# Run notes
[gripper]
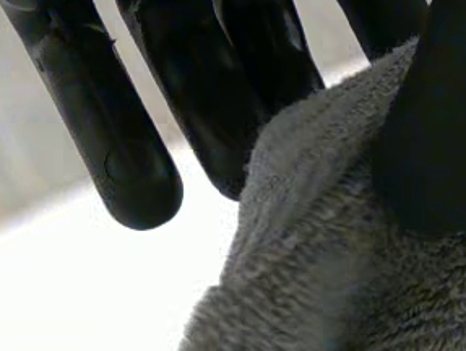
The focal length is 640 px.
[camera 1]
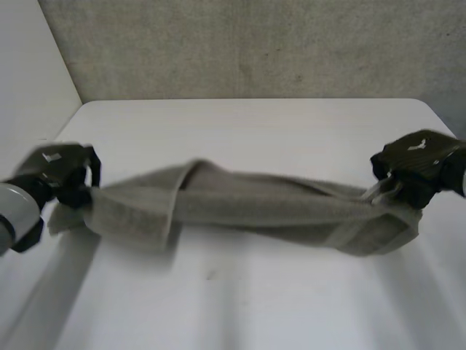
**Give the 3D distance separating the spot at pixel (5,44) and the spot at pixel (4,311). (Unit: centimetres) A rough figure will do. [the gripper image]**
28 cm

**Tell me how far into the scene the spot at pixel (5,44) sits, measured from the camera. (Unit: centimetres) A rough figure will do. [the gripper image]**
67 cm

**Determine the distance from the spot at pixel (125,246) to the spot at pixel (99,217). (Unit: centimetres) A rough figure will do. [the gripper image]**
9 cm

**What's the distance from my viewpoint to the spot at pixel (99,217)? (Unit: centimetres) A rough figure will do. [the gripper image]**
63 cm

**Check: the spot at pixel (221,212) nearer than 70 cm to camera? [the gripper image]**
yes

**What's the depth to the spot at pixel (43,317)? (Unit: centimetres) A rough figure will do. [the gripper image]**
49 cm

